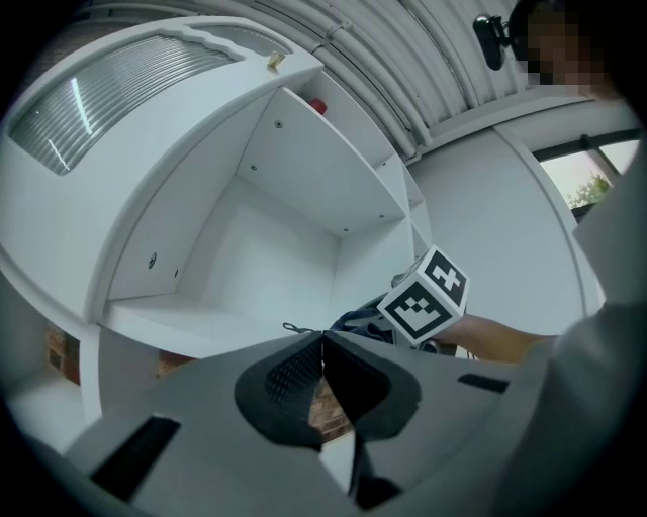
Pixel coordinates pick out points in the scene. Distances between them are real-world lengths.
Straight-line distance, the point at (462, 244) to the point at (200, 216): 115.6 cm.
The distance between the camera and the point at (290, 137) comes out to 23.2 cm.
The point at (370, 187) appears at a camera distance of 30.8 cm.
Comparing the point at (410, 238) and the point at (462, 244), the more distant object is the point at (462, 244).
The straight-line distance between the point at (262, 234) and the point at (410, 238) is 37.2 cm.
